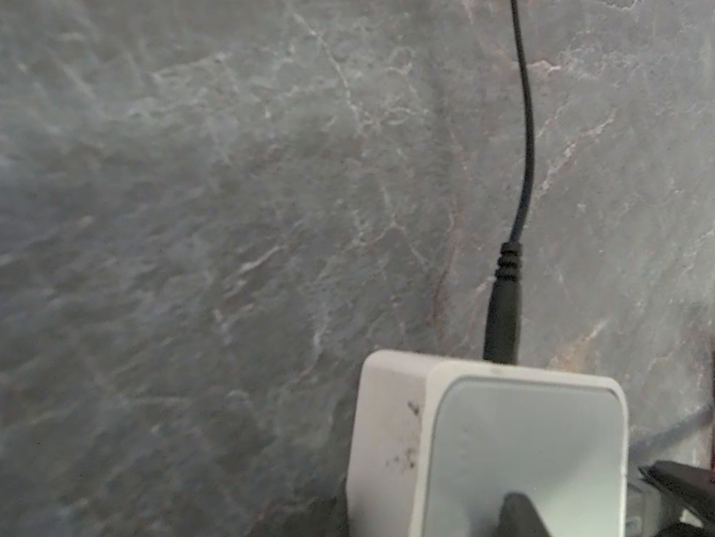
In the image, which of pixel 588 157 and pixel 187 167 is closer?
pixel 187 167

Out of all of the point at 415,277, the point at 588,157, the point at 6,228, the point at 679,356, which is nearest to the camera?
the point at 6,228

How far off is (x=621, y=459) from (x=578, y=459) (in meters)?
0.017

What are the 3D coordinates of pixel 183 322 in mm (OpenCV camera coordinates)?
(-29, 8, 89)

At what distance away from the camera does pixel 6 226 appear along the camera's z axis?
77 mm

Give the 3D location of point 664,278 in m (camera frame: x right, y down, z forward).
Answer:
(0.119, 0.003, 0.179)

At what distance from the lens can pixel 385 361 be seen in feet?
0.334

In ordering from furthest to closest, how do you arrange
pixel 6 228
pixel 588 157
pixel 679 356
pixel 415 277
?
pixel 679 356, pixel 588 157, pixel 415 277, pixel 6 228

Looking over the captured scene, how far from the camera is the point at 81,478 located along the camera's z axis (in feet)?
0.266

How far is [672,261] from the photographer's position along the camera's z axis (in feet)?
0.603

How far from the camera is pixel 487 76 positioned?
0.424ft

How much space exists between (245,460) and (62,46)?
70mm

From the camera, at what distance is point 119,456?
0.084m

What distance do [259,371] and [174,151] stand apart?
0.129 ft

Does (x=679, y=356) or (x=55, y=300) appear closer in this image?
(x=55, y=300)

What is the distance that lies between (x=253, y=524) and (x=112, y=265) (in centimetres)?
4.9

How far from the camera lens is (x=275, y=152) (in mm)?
98

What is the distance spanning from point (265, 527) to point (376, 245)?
0.181ft

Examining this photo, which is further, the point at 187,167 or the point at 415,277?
the point at 415,277

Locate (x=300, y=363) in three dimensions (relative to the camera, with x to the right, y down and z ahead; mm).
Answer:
(-10, 17, 100)

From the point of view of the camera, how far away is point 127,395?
84mm

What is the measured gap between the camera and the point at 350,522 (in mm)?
100

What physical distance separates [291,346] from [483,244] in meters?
0.057
